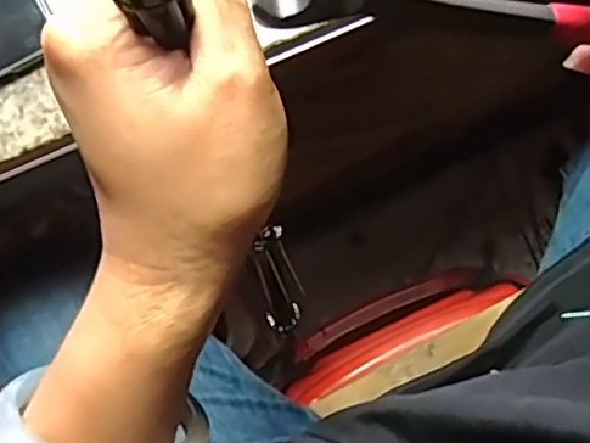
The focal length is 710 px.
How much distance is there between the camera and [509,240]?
3.718ft

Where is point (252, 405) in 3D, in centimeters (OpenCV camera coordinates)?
(-2.8, 12.5, 52.6)

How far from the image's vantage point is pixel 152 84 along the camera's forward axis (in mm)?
186

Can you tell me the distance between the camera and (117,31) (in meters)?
0.185

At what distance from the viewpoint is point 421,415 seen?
0.366 meters

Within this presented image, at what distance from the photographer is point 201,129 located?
18.8cm

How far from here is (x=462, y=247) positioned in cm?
119.1

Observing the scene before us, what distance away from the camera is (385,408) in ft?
1.275

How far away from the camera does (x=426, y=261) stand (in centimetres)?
120.8

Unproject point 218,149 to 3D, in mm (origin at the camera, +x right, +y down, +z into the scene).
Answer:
(-20, -20, 191)

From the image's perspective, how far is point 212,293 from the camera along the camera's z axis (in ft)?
0.702

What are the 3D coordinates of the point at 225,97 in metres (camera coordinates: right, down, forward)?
(-0.018, -0.033, 0.188)
